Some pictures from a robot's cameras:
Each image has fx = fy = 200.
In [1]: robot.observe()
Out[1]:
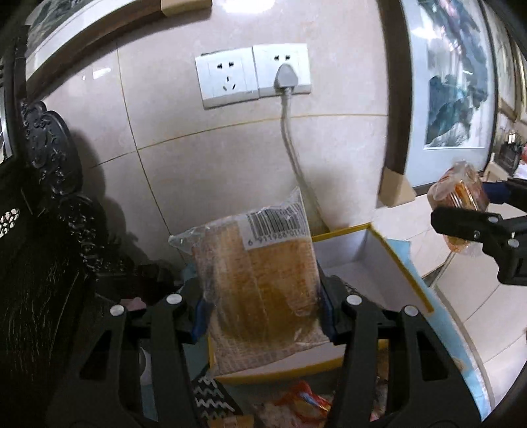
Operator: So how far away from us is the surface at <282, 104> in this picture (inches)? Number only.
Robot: 11.2
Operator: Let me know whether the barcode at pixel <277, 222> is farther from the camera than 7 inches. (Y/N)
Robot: N
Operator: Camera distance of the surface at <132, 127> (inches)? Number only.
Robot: 10.2
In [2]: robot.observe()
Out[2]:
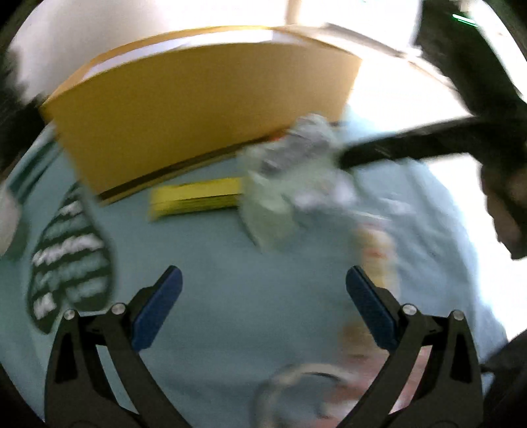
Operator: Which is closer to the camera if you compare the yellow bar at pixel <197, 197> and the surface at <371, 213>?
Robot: yellow bar at pixel <197, 197>
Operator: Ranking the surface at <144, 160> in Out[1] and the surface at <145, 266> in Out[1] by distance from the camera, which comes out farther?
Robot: surface at <145, 266> in Out[1]
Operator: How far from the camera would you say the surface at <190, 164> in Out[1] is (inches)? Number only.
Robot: 12.4
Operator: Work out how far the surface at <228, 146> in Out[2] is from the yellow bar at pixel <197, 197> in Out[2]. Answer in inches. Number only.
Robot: 2.6
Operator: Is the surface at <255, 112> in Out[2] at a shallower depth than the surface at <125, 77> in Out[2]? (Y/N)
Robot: N
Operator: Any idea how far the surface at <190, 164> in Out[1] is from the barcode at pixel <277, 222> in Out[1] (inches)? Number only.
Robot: 10.5
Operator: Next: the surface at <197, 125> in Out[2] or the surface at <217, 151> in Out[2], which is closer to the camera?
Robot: surface at <197, 125> in Out[2]
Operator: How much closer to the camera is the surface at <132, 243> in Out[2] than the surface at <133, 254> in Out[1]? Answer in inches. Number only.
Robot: 10.0
